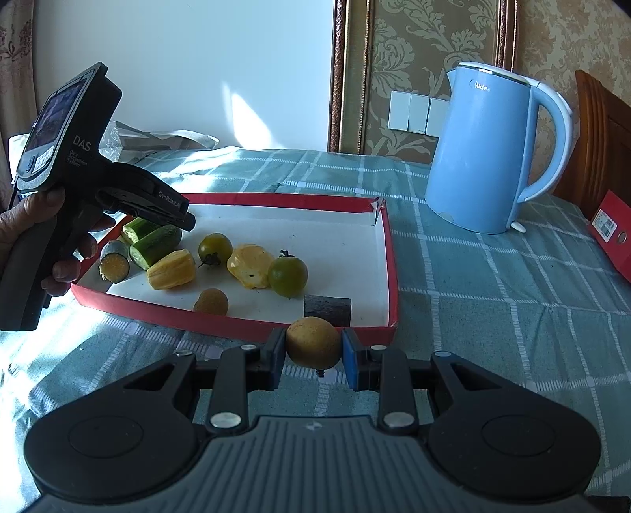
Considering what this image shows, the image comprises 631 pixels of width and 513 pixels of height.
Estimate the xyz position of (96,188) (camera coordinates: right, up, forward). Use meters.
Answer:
(-0.152, 0.052, 0.161)

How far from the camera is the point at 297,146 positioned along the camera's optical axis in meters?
0.738

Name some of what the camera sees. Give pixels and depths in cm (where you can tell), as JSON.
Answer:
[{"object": "small brown fruit", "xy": [211, 302], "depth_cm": 22.6}, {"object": "blue kettle", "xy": [485, 158], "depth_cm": 32.7}, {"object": "red-rimmed white tray", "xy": [237, 328], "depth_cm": 21.1}, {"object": "red box", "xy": [611, 233]}, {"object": "round yellow-brown fruit", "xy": [314, 341], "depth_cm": 13.0}]

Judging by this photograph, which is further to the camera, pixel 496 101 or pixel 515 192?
pixel 515 192

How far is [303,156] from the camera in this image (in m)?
0.578

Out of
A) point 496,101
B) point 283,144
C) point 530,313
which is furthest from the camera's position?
point 283,144

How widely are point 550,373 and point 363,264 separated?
22.4 cm

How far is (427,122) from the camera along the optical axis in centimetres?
57.2

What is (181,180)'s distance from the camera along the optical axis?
476 mm

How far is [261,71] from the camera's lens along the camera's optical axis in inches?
24.80

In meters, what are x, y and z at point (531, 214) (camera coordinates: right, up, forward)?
(0.406, 0.091, 0.435)

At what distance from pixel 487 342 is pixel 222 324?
22.8 cm

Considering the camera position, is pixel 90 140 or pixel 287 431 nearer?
pixel 287 431

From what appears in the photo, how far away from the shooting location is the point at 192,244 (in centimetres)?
32.5

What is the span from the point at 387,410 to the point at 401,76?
662 mm

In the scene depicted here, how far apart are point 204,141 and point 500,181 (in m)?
0.583

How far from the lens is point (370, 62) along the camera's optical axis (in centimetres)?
51.8

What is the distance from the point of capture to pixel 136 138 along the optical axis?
545 mm
